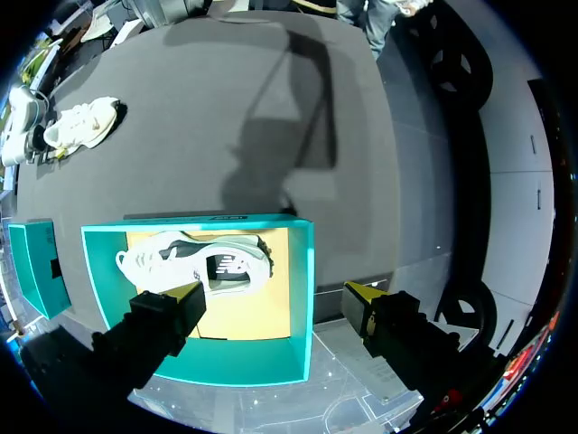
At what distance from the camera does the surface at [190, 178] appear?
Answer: The depth is 13.3 in.
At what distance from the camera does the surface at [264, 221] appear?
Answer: The depth is 9.1 in.
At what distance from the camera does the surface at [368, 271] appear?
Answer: The depth is 16.0 in.
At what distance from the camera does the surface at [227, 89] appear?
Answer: The depth is 13.1 in.
